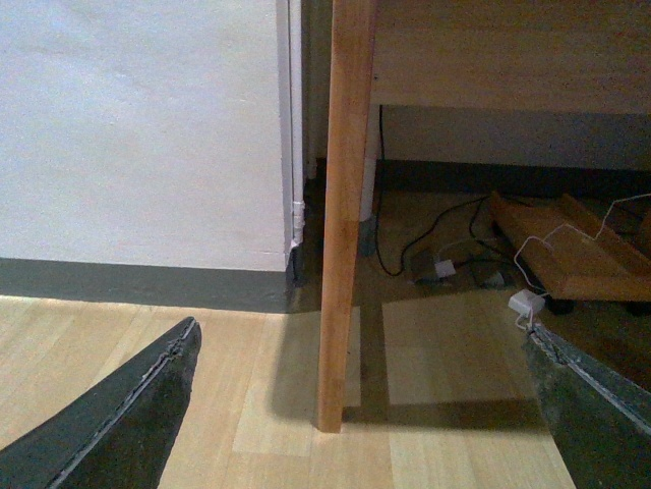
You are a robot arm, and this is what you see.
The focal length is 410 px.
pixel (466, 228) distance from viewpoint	1237 millimetres
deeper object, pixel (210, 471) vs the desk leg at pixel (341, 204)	pixel (210, 471)
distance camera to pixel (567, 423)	85 millimetres
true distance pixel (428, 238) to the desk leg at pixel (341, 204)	808 millimetres
